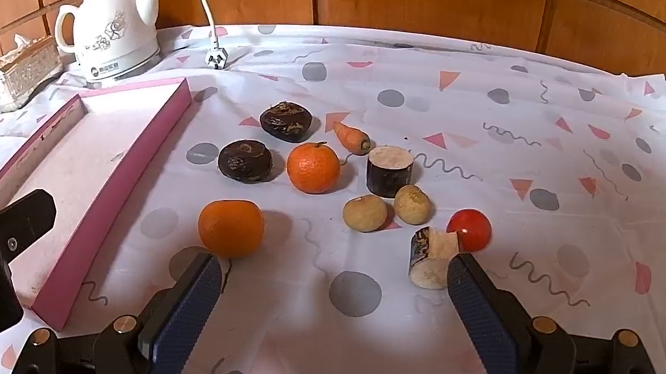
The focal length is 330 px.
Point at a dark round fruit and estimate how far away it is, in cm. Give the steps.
Location: (246, 159)
Endpoints: (218, 161), (271, 161)
Apparent span = 271 - 218 = 53 px
True span ≈ 4.2 cm
Depth = focal length × true span / apparent span = 330 × 4.2 / 53 = 26.2 cm
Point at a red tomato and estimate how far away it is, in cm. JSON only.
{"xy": [471, 225], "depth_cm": 19.9}
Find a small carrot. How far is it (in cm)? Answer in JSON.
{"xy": [354, 140], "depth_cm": 28.6}
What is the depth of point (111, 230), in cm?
20.8
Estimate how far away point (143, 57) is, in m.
0.470
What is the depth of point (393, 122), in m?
0.339
